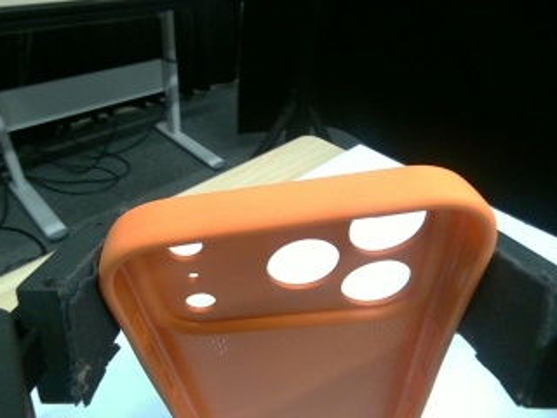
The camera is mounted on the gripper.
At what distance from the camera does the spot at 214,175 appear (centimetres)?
Roughly 165.7 cm from the viewpoint.

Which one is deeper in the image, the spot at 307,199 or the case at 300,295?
The case at 300,295 sits farther back.

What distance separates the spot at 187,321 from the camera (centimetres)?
Close to 9.0 cm.

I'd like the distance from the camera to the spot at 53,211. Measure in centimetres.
Maybe 136.9 cm.

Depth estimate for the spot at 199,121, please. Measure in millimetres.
Looks like 2015 mm.

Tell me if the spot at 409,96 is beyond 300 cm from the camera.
nope

